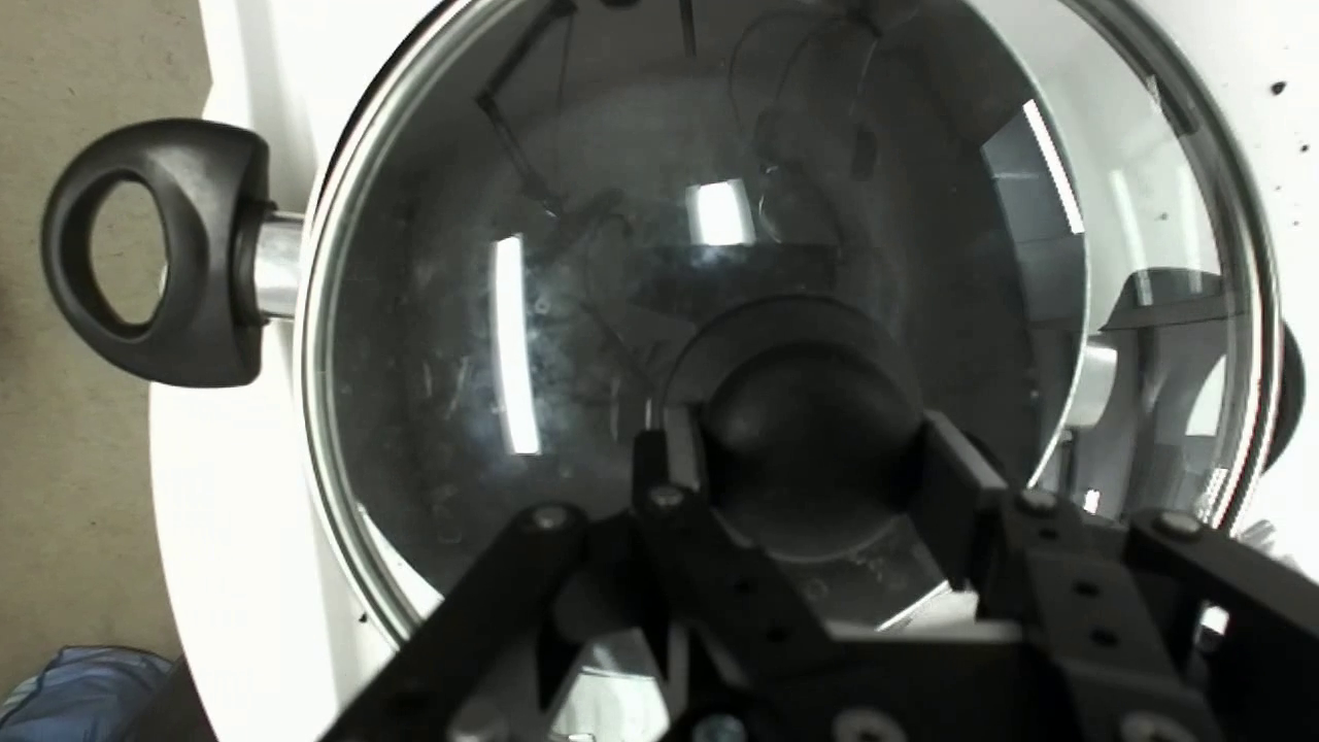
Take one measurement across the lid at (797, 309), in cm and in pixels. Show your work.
Physical size ≈ 25.3 cm
Endpoints: (306, 324), (1271, 295)
Apparent size = √((1271 − 306)² + (324 − 295)²) = 965 px
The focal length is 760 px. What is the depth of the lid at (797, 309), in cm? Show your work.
Distance from the camera = focal length × physical size ÷ apparent size = 760 × 25.3 ÷ 965 = 19.9 cm
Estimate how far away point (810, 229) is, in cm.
21.0
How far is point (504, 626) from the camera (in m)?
0.10
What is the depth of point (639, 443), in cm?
15.2
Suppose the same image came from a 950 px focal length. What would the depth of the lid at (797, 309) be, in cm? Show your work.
Distance from the camera = focal length × physical size ÷ apparent size = 950 × 25.3 ÷ 965 = 24.9 cm
